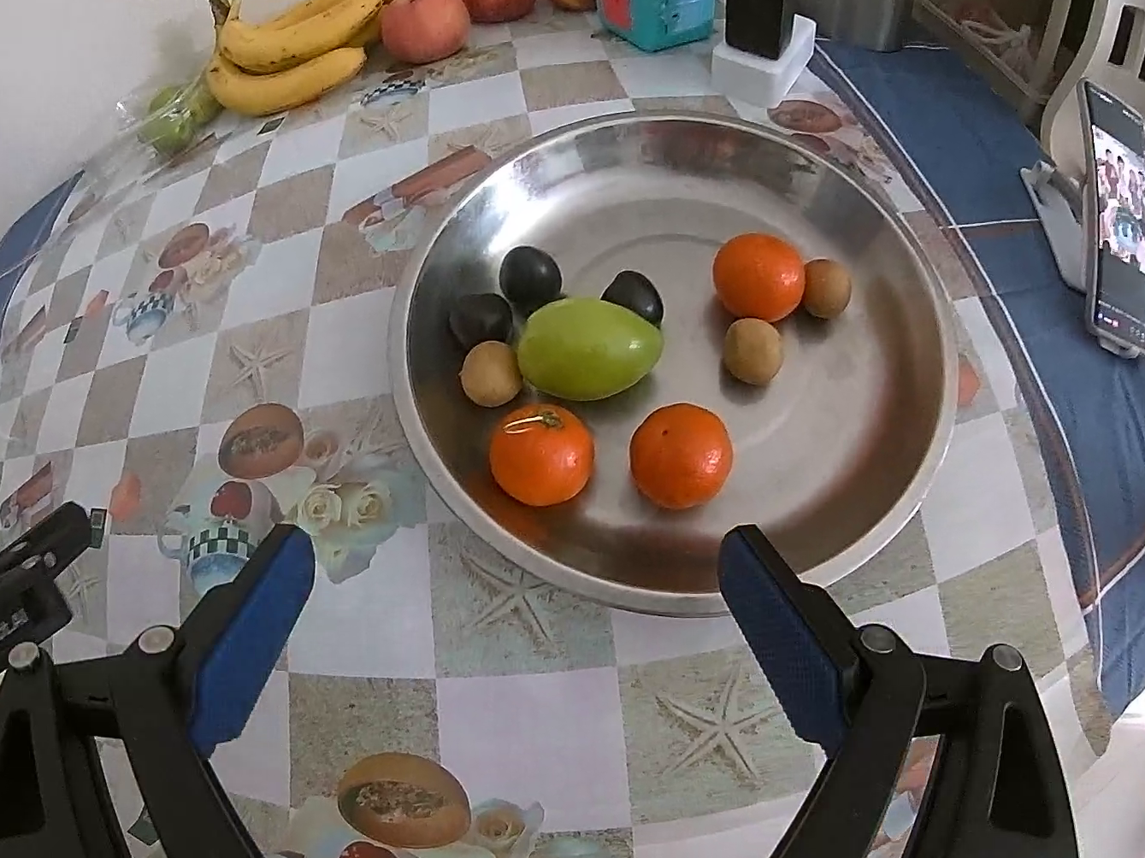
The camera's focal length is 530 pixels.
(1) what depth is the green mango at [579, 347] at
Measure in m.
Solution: Looks like 0.188 m.
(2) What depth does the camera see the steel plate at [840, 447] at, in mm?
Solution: Looks like 181 mm.
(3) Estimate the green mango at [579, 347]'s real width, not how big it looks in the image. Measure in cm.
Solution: Somewhere near 5.1 cm.
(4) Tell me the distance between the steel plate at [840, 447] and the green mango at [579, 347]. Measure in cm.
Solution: Roughly 11.5 cm.
